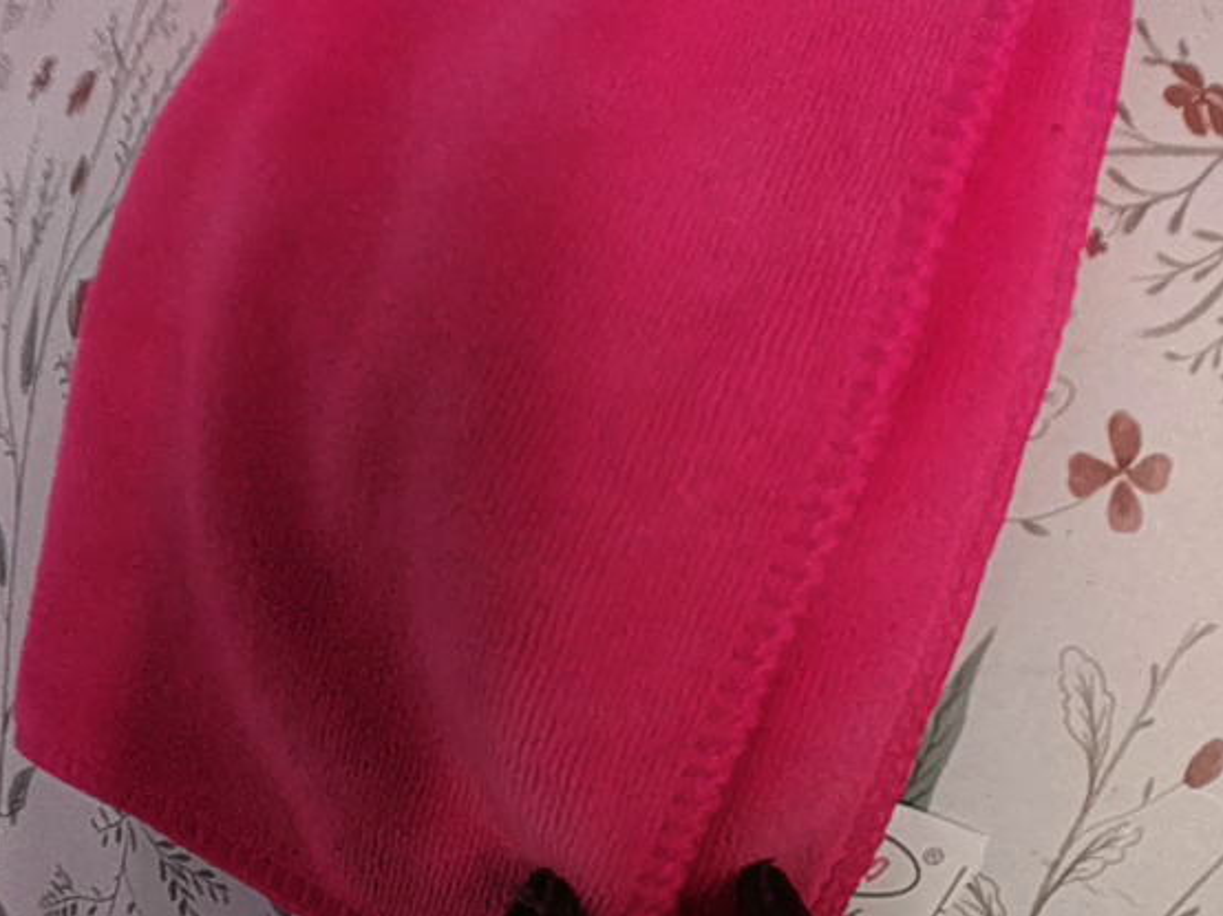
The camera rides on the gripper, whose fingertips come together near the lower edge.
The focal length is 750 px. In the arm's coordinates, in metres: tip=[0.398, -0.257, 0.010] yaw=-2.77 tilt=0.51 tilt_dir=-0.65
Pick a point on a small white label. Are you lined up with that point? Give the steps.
Small white label: at (923, 861)
Spot straight below the gripper: (657, 899)
Offset right in the image ≈ 0.035 m
Offset up in the image ≈ 0.006 m
Image right, in the arm's axes = (cos(yaw), sin(yaw)) = (cos(-2.77), sin(-2.77)) = (-0.932, -0.363)
Image up, in the arm's axes = (-sin(yaw), cos(yaw)) = (0.363, -0.932)
Move = offset right × image right + offset up × image up = 0.035 × (-0.932, -0.363) + 0.006 × (0.363, -0.932) = (-0.030, -0.018) m
Goal = tip + move = (0.398, -0.257) + (-0.030, -0.018) = (0.368, -0.275) m
Length of the move = √((-0.030)² + (-0.018)²) = 0.035 m
Lined up (within 0.02 m)? 0.035 ≥ 0.02, so no
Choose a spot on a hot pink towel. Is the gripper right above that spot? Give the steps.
Hot pink towel: at (561, 374)
Spot straight below the gripper: (657, 899)
Offset right in the image ≈ -0.008 m
Offset up in the image ≈ 0.068 m
Image right, in the arm's axes = (cos(yaw), sin(yaw)) = (cos(-2.77), sin(-2.77)) = (-0.932, -0.363)
Image up, in the arm's axes = (-sin(yaw), cos(yaw)) = (0.363, -0.932)
Move = offset right × image right + offset up × image up = -0.008 × (-0.932, -0.363) + 0.068 × (0.363, -0.932) = (0.032, -0.060) m
Goal = tip + move = (0.398, -0.257) + (0.032, -0.060) = (0.430, -0.317) m
Length of the move = √(0.032² + (-0.060)²) = 0.068 m
Lined up (within 0.02 m)? 0.068 ≥ 0.02, so no
